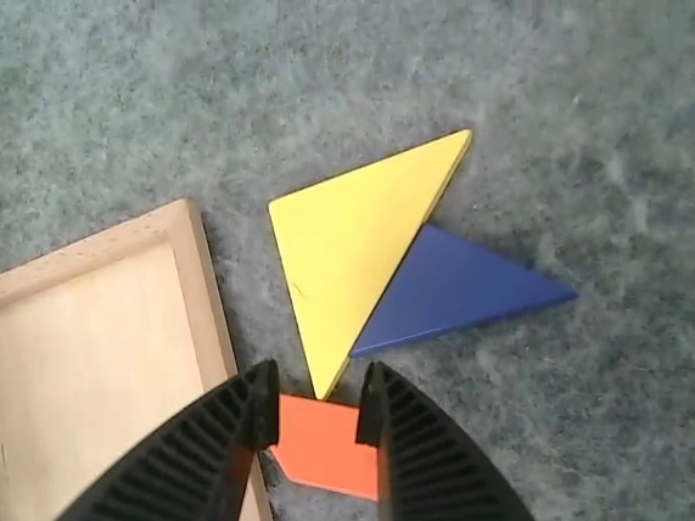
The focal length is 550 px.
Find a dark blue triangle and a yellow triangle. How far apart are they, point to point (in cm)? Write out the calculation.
Dark blue triangle: at (449, 285), depth ≈ 16.5 cm
Yellow triangle: at (345, 230), depth ≈ 17.9 cm
Offset in the image plane ≈ 3.5 cm
Depth offset = 17.9 − 16.5 = 1.4 cm
Distance = √(offset in the image plane² + depth offset²) = √(3.5² + 1.4²) = 3.8 cm
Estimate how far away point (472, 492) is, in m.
0.090
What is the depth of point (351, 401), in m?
0.180
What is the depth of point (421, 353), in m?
0.174
